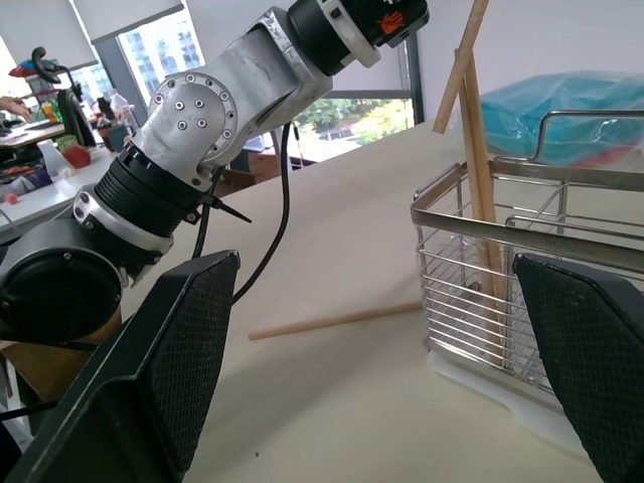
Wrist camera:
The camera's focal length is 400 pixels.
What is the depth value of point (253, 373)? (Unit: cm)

Approximately 33.8 cm.

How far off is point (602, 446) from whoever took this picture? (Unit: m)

Approximately 0.070 m.

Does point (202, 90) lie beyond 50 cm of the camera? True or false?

False.

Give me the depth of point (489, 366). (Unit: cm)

Approximately 27.9 cm.

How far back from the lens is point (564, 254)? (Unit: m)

Approximately 0.188 m.

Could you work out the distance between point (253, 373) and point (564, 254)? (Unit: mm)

Approximately 253 mm.

